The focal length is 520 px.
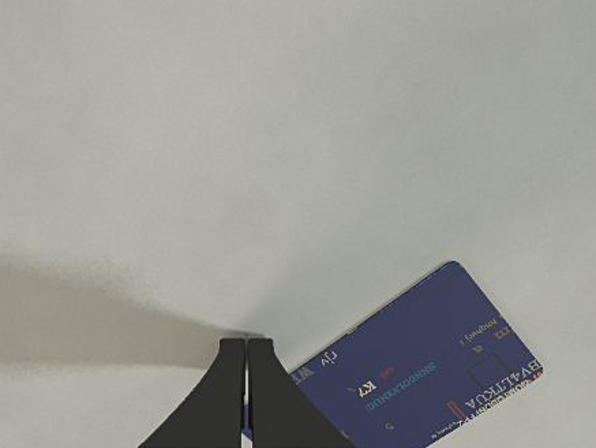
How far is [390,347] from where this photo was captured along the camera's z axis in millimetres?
161

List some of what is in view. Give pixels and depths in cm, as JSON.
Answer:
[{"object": "card", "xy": [416, 370], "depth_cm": 16.6}]

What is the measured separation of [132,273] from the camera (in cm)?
14.1

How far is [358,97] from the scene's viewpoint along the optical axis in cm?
13.1

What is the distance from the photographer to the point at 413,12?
12.5 centimetres

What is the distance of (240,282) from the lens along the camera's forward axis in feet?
0.481

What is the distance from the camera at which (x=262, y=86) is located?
0.126m

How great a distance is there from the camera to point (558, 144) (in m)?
0.143

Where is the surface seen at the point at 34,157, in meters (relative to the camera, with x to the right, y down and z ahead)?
(-0.066, -0.017, 0.125)

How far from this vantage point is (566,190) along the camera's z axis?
0.148 m
